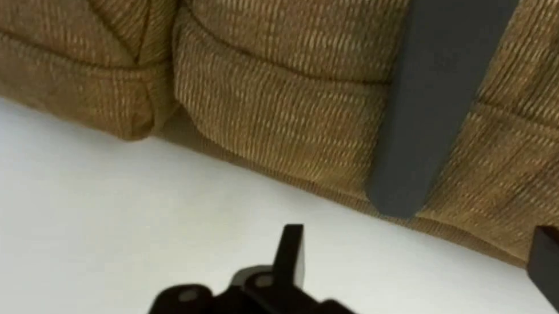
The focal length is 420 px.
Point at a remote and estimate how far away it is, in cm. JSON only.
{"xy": [436, 97], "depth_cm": 22.9}
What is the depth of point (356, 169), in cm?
29.2
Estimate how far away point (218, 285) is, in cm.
39.5
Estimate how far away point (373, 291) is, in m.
0.399
